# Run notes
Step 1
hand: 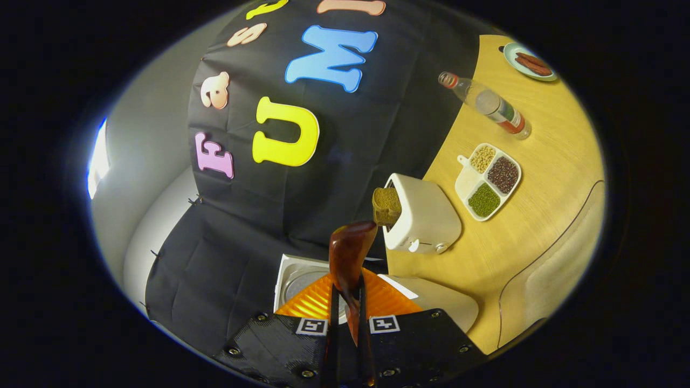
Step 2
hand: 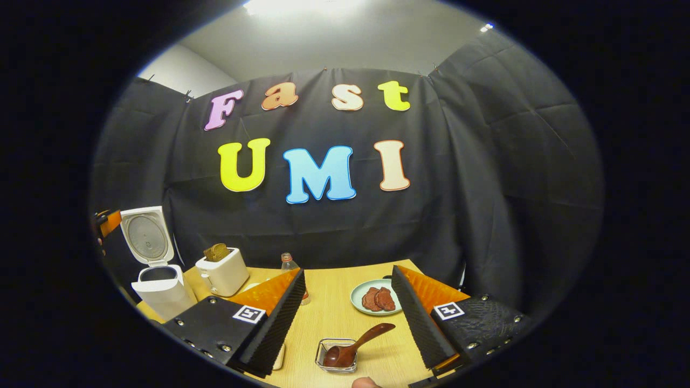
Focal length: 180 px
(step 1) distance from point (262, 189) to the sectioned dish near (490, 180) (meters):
0.933
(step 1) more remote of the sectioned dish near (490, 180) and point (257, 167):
point (257, 167)
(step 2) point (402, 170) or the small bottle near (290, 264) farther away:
point (402, 170)
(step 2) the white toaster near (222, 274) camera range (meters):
0.451
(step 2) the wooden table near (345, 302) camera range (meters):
0.470
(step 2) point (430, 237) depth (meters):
0.835
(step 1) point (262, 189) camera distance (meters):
0.827
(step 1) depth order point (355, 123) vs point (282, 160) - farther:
point (282, 160)
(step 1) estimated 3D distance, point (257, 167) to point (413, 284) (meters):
0.814
